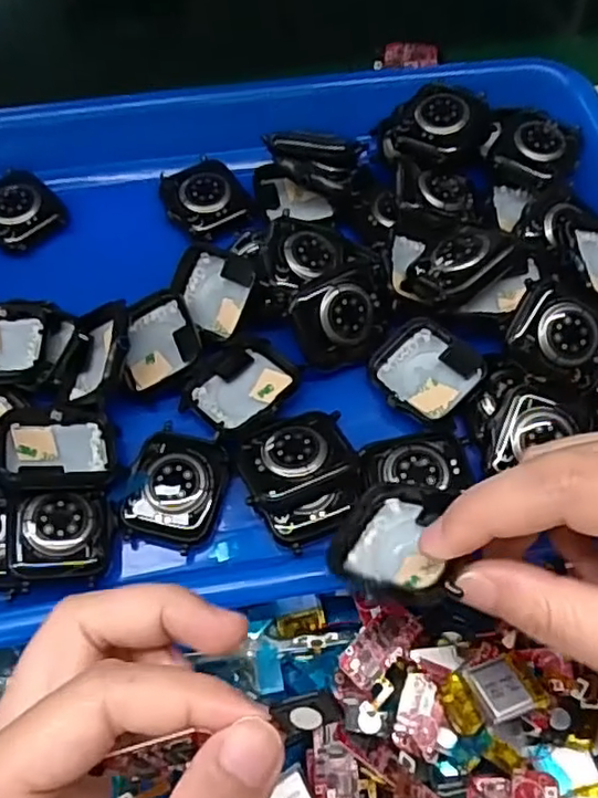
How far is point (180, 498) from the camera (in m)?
0.254
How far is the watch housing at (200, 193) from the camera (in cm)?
32.2
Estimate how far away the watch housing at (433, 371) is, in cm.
27.9
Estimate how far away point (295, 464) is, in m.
0.253
